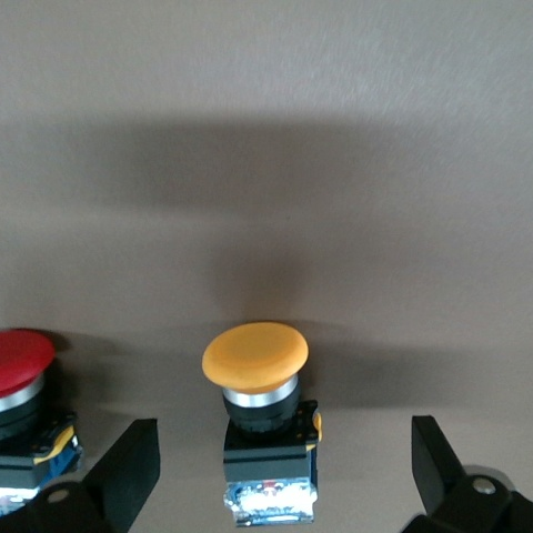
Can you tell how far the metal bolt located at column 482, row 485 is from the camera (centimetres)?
10.2 cm.

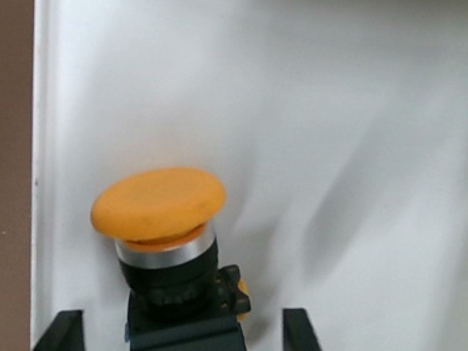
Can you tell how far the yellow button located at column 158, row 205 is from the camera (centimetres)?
13.8 cm.

